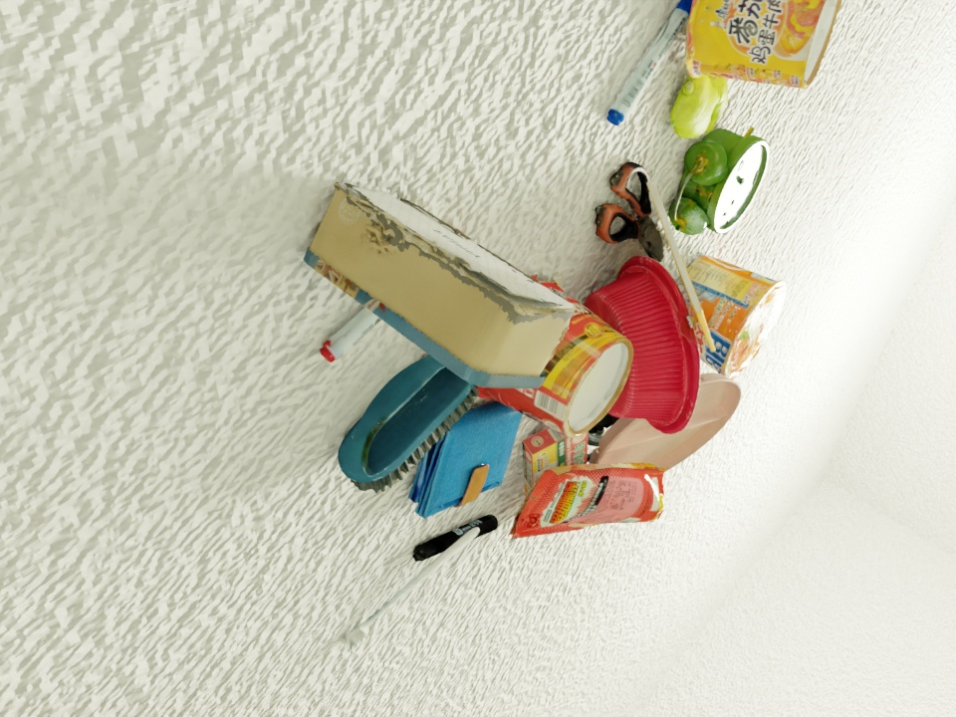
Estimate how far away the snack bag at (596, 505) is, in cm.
111.1
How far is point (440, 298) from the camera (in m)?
0.553
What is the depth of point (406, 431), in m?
0.723
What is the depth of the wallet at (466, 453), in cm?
90.9
